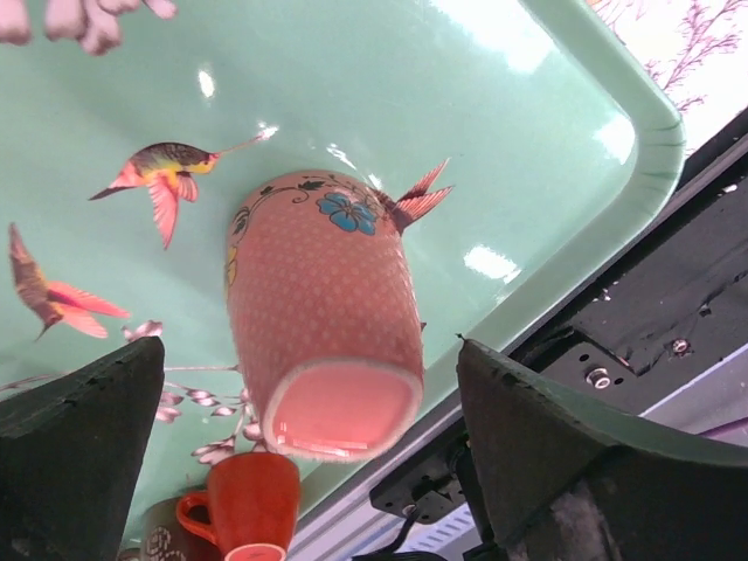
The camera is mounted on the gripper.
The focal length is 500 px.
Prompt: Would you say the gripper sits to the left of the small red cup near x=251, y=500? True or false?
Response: False

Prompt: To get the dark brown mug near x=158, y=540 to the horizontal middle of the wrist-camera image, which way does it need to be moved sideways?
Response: Right

